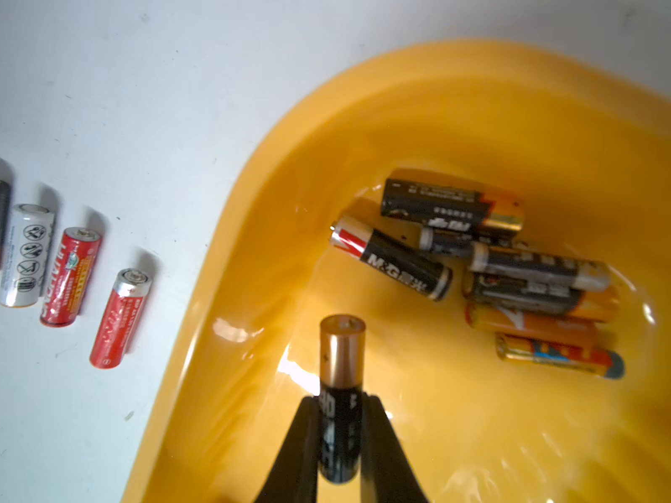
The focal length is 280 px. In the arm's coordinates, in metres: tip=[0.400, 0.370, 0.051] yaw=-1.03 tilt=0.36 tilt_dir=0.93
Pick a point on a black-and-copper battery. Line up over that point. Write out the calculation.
Black-and-copper battery: pixel (342, 349)
Spot straight below the gripper: (337, 410)
Error right in the image ~ 0.003 m
Error up in the image ~ 0.026 m
Image right, in the arm's axes = (cos(yaw), sin(yaw)) = (cos(-1.03), sin(-1.03)) = (0.515, -0.857)
Image up, in the arm's axes = (-sin(yaw), cos(yaw)) = (0.857, 0.515)
Move = error right * image right + error up * image up = 0.003 * (0.515, -0.857) + 0.026 * (0.857, 0.515) = (0.024, 0.011) m
Goal = tip + move = (0.400, 0.370) + (0.024, 0.011) = (0.424, 0.381) m
Length of the move = sqrt(0.024**2 + 0.011**2) = 0.026 m
Lined up before moving (within 0.02 m)? 0.026 >= 0.02, so no
